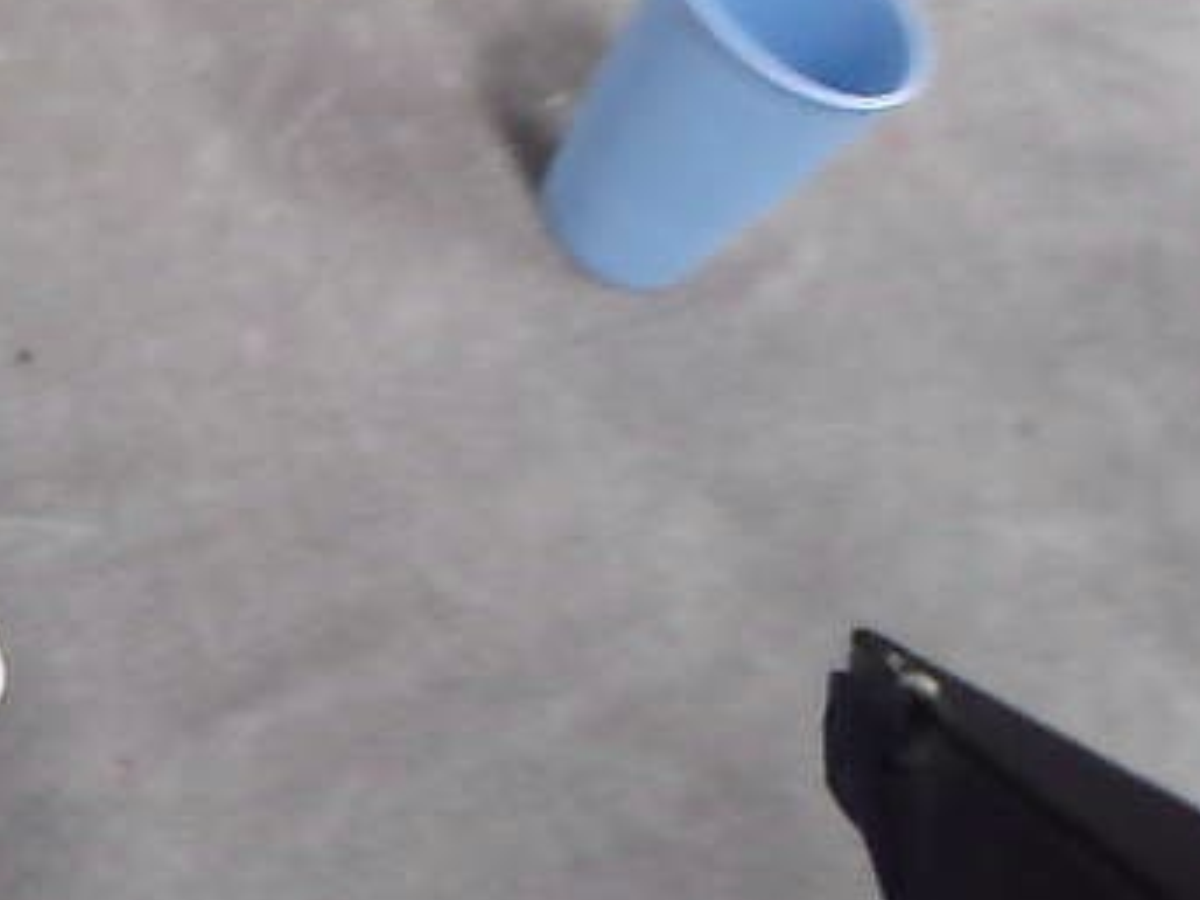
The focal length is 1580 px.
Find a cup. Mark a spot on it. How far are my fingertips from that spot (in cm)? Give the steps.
Where the fingertips would meet: at (375, 691), depth ≈ 13.3 cm
Cup: at (687, 141), depth ≈ 45.9 cm
Ahead = object depth - fingertip depth = 45.9 - 13.3 = 32.6 cm
Right of the fingertips ≈ 9.0 cm
Down from the fingertips ≈ -9.3 cm
Straight-line distance = √(ahead² + right² + down²) = √(32.6² + 9.0² + (-9.3)²) = 35.1 cm
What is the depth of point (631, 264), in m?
0.51
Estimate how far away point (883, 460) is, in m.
0.52
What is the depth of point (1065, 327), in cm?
60.0
